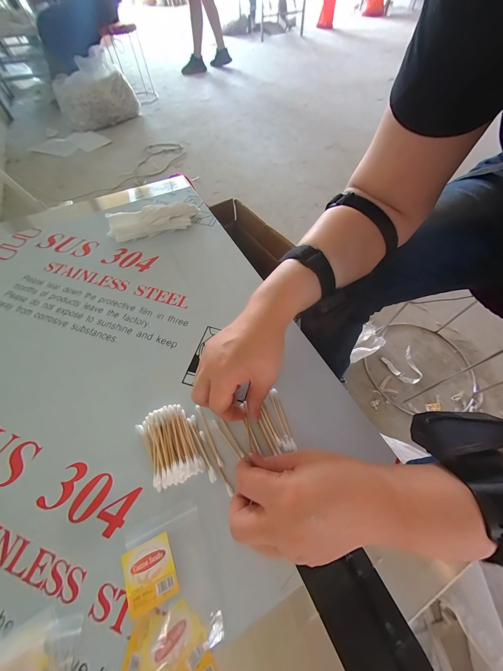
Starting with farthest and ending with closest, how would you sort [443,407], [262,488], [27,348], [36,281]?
[443,407] > [27,348] > [36,281] > [262,488]

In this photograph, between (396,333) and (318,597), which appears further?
(396,333)

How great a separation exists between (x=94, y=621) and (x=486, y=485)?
327 millimetres

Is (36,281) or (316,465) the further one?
(36,281)

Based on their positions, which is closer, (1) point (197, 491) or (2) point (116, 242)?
(1) point (197, 491)

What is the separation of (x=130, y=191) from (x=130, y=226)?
150mm

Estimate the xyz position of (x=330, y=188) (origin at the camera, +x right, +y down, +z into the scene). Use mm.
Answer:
(443, -826, 1302)

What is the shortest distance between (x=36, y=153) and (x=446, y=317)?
243.1 centimetres

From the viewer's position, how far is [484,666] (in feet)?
1.47

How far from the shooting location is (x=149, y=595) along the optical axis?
0.19m

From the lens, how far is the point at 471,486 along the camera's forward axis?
0.17 meters

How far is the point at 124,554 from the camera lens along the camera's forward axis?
0.659ft

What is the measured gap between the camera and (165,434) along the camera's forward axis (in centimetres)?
25.0

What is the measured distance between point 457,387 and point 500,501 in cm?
76.7

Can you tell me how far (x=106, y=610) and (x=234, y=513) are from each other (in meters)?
0.14

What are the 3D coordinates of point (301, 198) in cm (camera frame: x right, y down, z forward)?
(27.0, -73.8, 124.4)

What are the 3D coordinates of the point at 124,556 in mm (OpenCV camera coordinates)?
(-110, 192, 200)

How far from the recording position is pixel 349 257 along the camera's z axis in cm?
27.0

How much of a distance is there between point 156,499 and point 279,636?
14.8 cm

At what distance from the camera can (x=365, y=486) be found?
179 millimetres

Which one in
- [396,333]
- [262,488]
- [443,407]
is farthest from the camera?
[396,333]

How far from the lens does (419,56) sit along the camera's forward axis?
0.18m

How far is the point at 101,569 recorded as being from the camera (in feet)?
0.68
